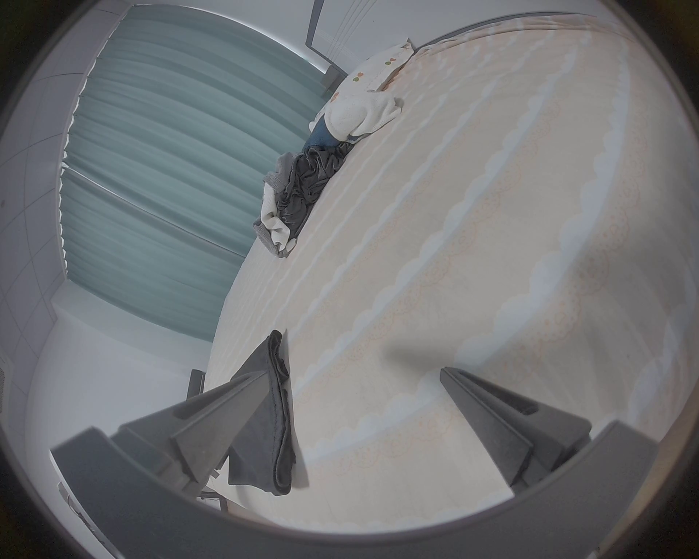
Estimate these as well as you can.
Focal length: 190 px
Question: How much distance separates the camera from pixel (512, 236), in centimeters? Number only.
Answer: 8.9

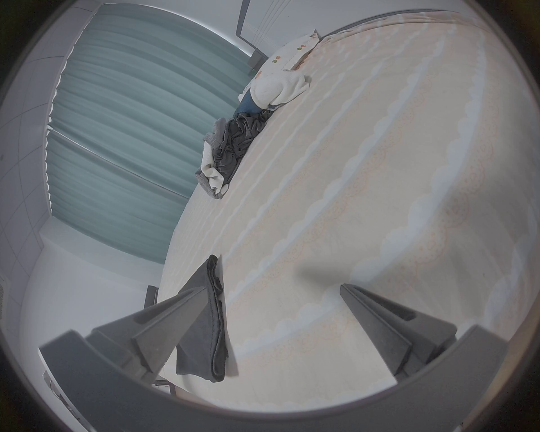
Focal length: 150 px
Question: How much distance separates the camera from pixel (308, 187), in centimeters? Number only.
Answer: 16.2

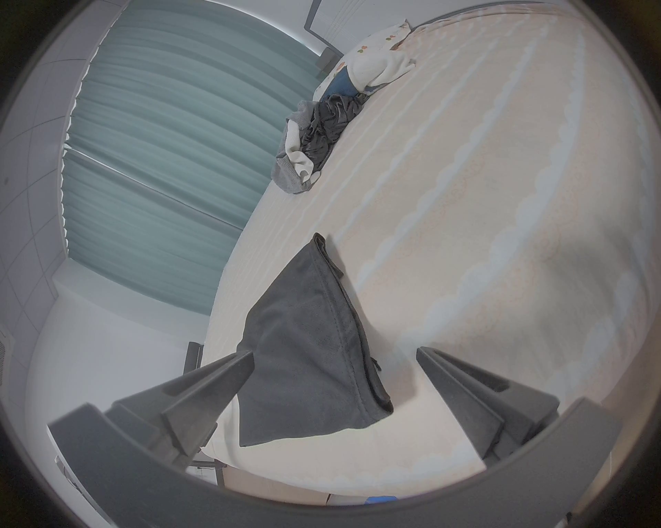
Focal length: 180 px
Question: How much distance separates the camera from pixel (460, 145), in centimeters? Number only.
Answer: 12.1

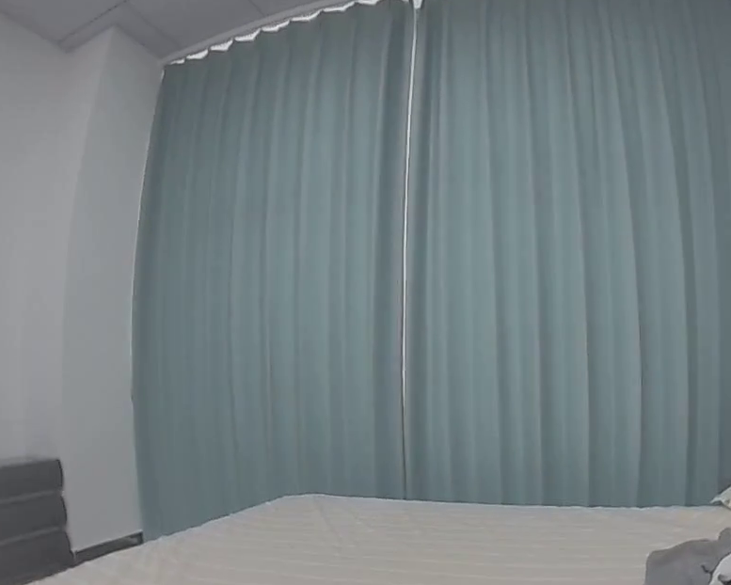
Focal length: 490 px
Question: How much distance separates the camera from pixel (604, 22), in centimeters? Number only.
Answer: 208.3

